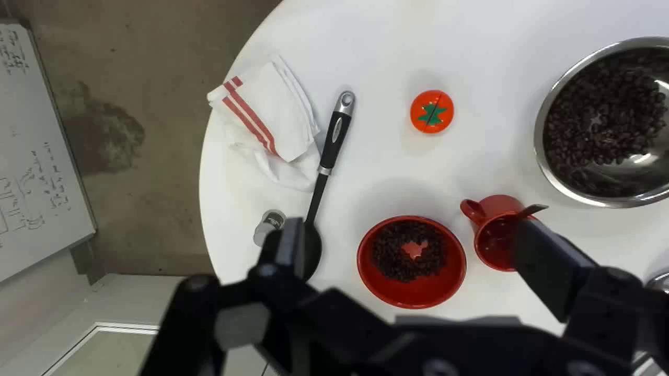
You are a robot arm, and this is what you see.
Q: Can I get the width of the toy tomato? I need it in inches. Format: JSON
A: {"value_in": 2.2}
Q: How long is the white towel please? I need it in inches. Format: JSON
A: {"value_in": 7.8}
